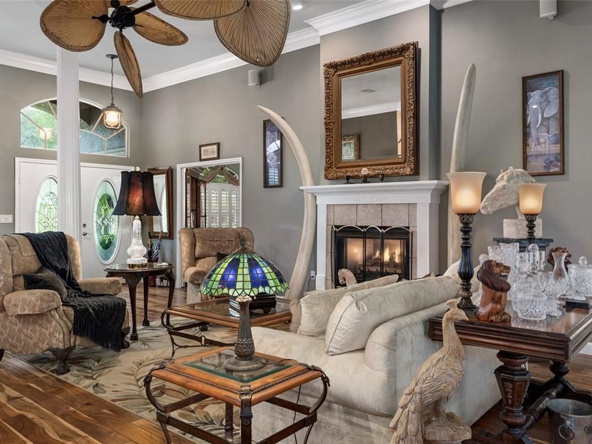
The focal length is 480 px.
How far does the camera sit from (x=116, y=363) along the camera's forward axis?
373 cm

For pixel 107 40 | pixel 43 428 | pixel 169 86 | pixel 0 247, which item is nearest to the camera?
pixel 43 428

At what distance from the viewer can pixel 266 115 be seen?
6268mm

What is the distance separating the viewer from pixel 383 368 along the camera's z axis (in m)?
1.95

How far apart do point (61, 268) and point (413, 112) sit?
357 cm

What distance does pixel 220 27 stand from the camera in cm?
233

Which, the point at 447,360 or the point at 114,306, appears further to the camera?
the point at 114,306

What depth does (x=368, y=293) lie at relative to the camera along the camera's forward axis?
214 cm

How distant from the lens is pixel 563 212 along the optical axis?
416cm

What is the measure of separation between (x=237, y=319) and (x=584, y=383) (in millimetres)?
2424

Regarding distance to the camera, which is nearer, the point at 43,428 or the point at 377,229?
the point at 43,428

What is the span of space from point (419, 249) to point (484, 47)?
79.3 inches

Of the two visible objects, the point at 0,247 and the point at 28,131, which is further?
the point at 28,131

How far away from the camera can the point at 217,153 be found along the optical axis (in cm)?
706

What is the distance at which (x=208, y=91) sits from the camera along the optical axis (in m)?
7.21

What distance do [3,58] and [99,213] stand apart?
253 centimetres

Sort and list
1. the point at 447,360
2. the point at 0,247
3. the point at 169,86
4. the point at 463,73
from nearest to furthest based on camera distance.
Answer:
the point at 447,360 < the point at 0,247 < the point at 463,73 < the point at 169,86

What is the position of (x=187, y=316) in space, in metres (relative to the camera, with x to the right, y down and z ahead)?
(-0.77, 0.67, 3.43)

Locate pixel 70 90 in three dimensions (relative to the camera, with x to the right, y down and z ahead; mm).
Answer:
(-2403, -1400, 5160)

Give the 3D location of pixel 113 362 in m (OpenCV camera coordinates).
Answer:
(-1.42, 1.09, 3.76)

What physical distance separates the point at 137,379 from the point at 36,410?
68 cm

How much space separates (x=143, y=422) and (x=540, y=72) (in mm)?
4183

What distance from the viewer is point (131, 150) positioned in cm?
815
